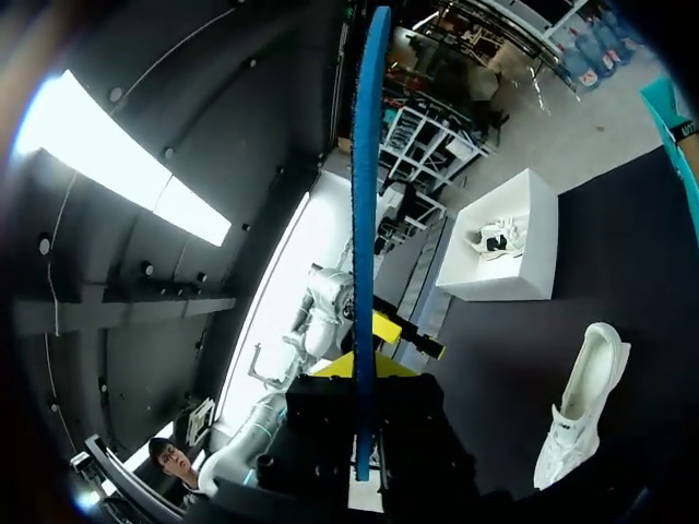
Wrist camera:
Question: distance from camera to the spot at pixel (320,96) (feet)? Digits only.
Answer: 10

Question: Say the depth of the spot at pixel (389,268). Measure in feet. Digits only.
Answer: 7

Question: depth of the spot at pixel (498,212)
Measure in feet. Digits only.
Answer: 2

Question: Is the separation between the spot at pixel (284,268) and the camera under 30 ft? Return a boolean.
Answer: True

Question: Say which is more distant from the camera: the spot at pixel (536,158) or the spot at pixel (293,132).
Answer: spot at pixel (293,132)

